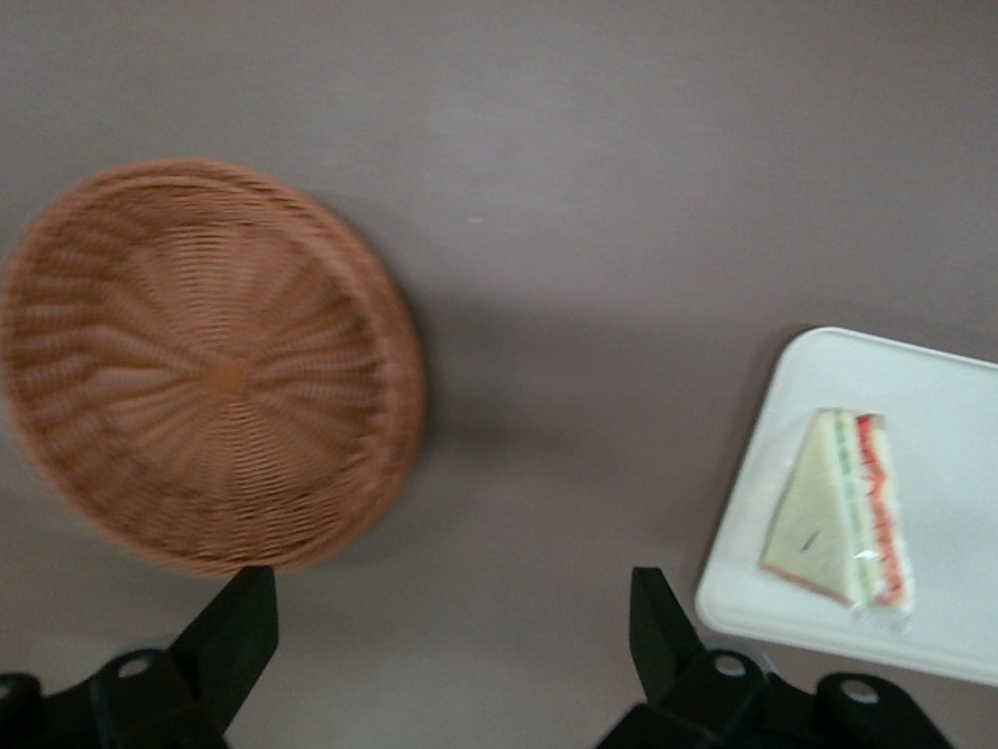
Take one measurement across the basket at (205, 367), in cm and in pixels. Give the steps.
Real span ~ 28.9 cm
Edge pixels: (213, 163), (213, 575)
Span in the image = 575 - 163 = 412 px
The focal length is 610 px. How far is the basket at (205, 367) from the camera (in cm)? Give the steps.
Depth = focal length * real span / span in the image = 610 * 28.9 / 412 = 42.8 cm
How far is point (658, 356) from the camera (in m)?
0.455
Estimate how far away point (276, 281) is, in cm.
42.6
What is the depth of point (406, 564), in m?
0.503
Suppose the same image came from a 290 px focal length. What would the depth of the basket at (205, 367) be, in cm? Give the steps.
Depth = focal length * real span / span in the image = 290 * 28.9 / 412 = 20.3 cm
